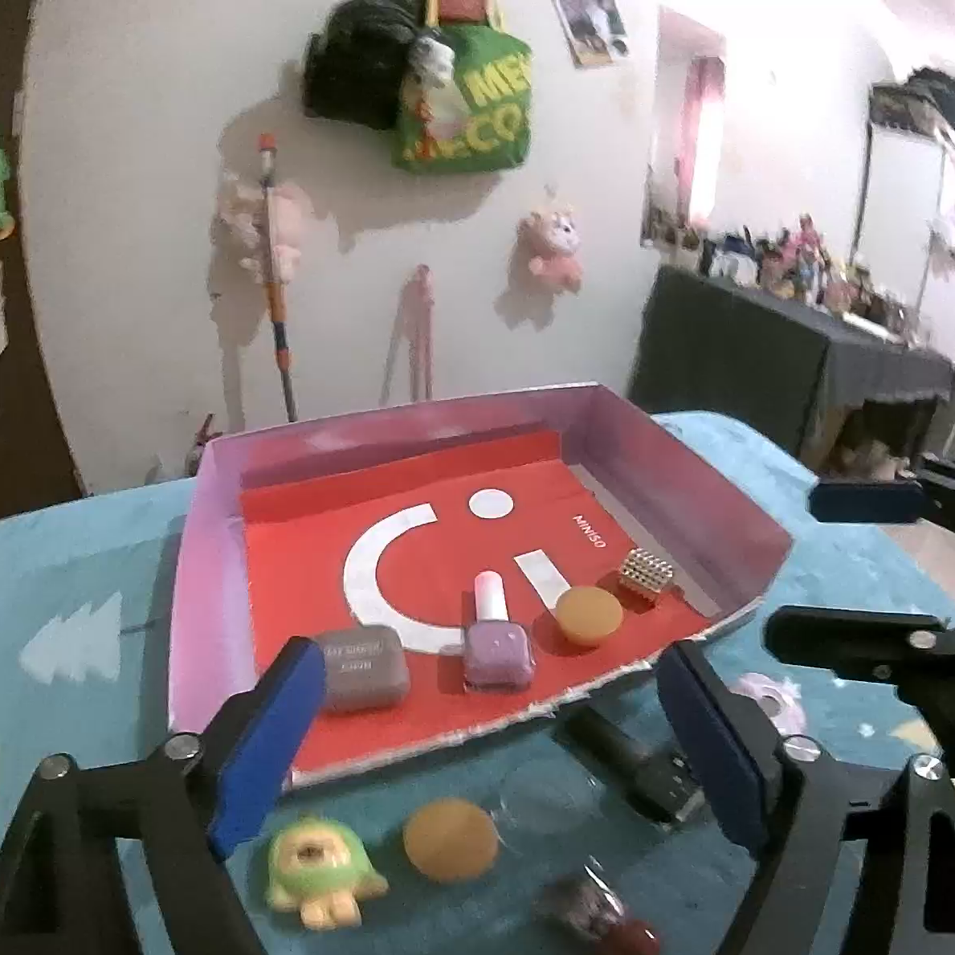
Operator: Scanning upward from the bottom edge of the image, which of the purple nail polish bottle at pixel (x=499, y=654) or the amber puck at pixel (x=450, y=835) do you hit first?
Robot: The amber puck
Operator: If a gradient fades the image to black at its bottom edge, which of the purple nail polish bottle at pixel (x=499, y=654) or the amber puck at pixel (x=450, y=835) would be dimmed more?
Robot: The amber puck
